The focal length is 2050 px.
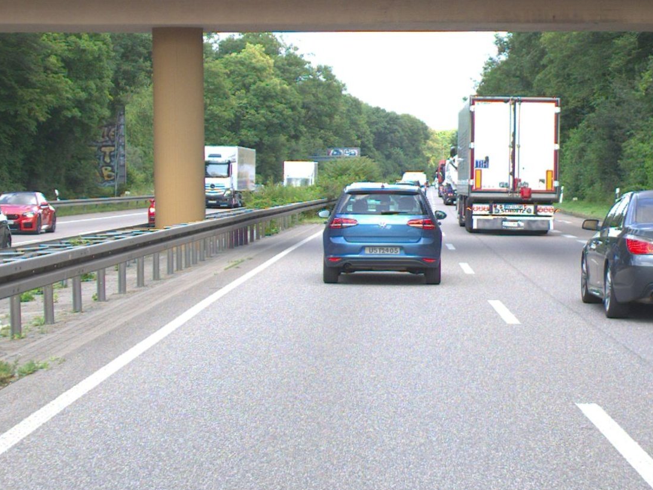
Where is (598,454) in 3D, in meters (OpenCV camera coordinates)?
(1.54, 1.18, 11.59)

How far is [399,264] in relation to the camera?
2848 centimetres

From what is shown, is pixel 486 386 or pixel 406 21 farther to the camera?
pixel 406 21

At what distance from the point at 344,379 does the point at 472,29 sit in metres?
31.0

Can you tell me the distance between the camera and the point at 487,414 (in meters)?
13.4

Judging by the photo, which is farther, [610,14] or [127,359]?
[610,14]

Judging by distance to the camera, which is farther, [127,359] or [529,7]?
[529,7]

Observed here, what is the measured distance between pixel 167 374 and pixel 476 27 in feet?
97.6

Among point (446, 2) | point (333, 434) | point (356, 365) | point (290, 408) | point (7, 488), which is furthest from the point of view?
point (446, 2)

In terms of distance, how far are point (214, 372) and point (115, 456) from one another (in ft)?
15.6

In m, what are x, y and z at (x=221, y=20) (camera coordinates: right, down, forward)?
(-2.20, -4.67, 42.99)

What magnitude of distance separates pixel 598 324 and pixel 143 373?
7464mm

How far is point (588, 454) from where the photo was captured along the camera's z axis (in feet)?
37.9

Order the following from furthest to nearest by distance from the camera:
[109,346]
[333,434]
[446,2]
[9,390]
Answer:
1. [446,2]
2. [109,346]
3. [9,390]
4. [333,434]

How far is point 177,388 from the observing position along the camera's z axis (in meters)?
14.8

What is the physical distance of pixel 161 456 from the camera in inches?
444

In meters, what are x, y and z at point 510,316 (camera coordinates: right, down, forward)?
(2.09, 0.80, 23.18)

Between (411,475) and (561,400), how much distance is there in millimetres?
4017

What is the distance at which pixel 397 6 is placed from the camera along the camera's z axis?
43.1 metres

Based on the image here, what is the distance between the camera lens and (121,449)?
11.5 m

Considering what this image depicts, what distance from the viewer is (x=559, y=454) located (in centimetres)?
1155

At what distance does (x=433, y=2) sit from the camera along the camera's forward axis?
43083 mm

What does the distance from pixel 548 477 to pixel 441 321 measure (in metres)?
11.5
